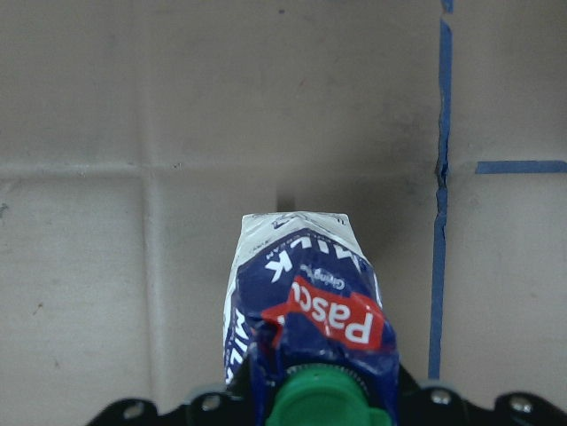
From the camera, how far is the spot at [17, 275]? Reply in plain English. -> From where the picture was taken, the spot at [17, 275] is about 33.6 cm away.
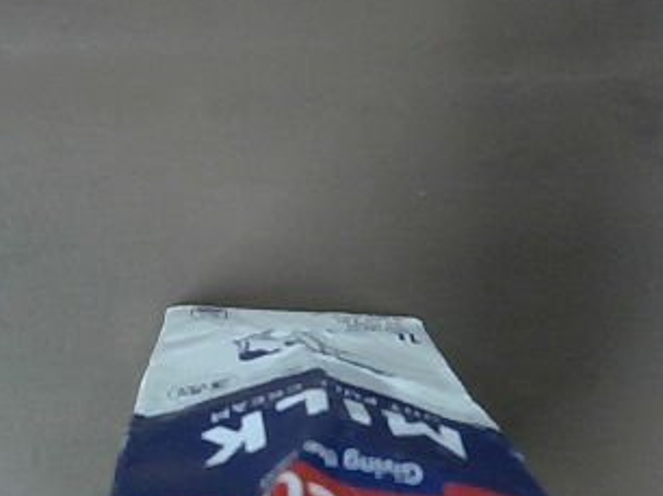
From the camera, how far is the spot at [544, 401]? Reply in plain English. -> From where the picture was taken, the spot at [544, 401] is about 30.4 cm away.
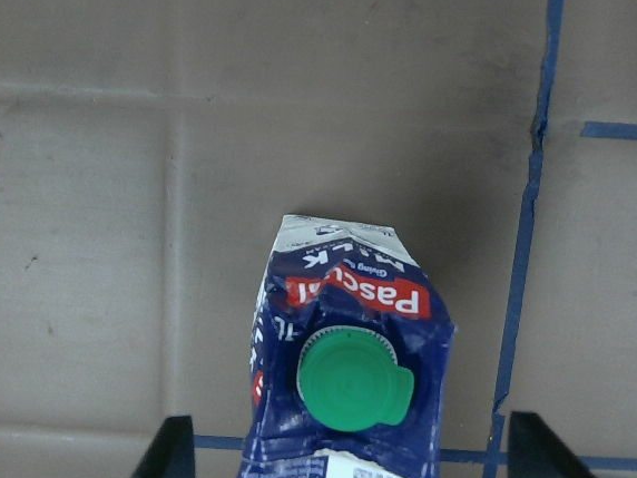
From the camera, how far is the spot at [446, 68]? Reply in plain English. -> From where the picture was taken, the spot at [446, 68] is about 33.0 cm away.
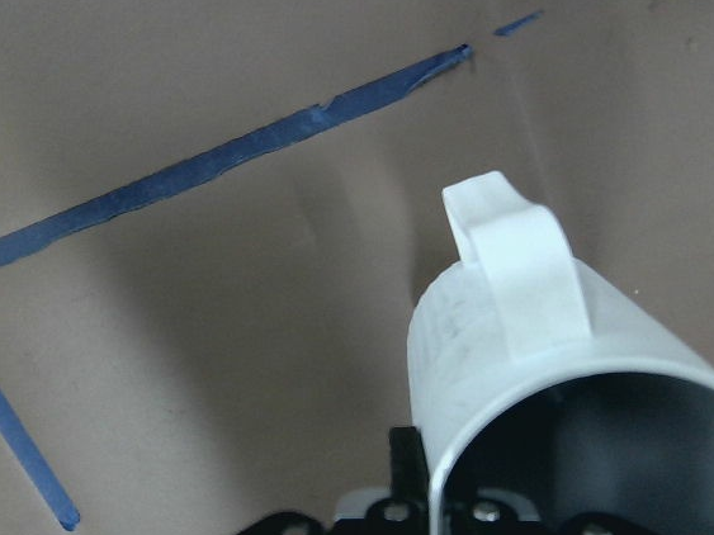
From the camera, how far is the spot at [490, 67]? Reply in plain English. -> From where the picture was taken, the spot at [490, 67] is about 22.1 cm away.
